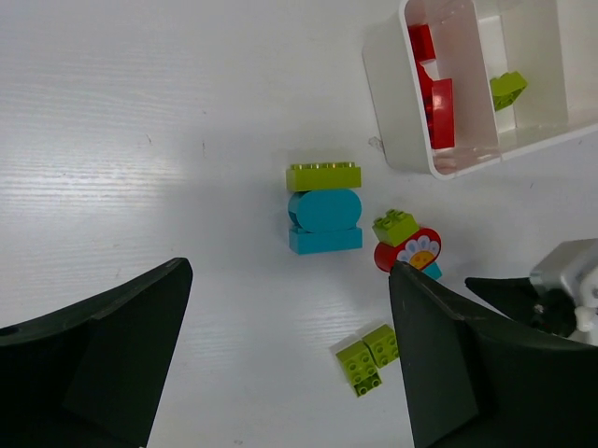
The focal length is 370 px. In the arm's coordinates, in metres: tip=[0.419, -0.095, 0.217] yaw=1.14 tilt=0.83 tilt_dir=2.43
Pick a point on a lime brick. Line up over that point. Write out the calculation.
Lime brick: pixel (356, 359)
Where the gripper would land: (230, 224)
Error right in the picture ~ 0.125 m
Error up in the picture ~ -0.141 m
Picture right, in the arm's axes = (cos(yaw), sin(yaw)) = (cos(1.14), sin(1.14)) = (0.418, 0.909)
Picture up, in the arm's axes = (-sin(yaw), cos(yaw)) = (-0.909, 0.418)
Move = error right * picture right + error up * picture up = 0.125 * (0.418, 0.909) + (-0.141) * (-0.909, 0.418) = (0.180, 0.055) m
Goal = tip + move = (0.419, -0.095) + (0.180, 0.055) = (0.599, -0.040) m
Distance to move = sqrt(0.180**2 + 0.055**2) = 0.188 m
Lined up to begin with (within 0.02 m)? 0.188 >= 0.02, so no
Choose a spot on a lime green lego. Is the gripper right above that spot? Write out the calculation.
Lime green lego: pixel (331, 175)
Where the gripper would land: (230, 224)
Error right in the picture ~ 0.085 m
Error up in the picture ~ 0.047 m
Picture right, in the arm's axes = (cos(yaw), sin(yaw)) = (cos(1.14), sin(1.14)) = (0.418, 0.909)
Picture up, in the arm's axes = (-sin(yaw), cos(yaw)) = (-0.909, 0.418)
Move = error right * picture right + error up * picture up = 0.085 * (0.418, 0.909) + 0.047 * (-0.909, 0.418) = (-0.007, 0.097) m
Goal = tip + move = (0.419, -0.095) + (-0.007, 0.097) = (0.412, 0.002) m
Distance to move = sqrt((-0.007)**2 + 0.097**2) = 0.097 m
Lined up (within 0.02 m)? 0.097 >= 0.02, so no
